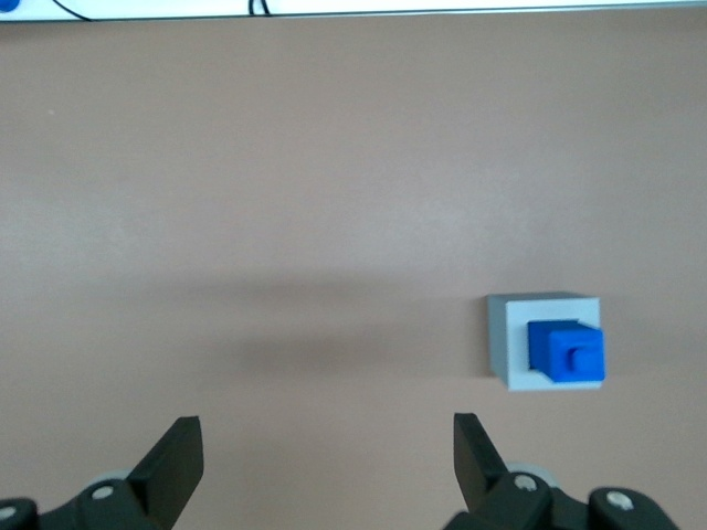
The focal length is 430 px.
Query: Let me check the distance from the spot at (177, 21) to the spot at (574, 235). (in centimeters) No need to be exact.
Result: 54 centimeters
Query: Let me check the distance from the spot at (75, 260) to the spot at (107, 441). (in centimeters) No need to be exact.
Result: 23 centimeters
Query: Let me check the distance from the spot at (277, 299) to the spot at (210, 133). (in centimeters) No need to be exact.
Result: 22 centimeters
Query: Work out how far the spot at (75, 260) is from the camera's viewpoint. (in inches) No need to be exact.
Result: 21 inches
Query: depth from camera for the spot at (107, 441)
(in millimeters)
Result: 537 millimeters
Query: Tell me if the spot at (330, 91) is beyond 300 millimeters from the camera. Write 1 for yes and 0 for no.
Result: 1
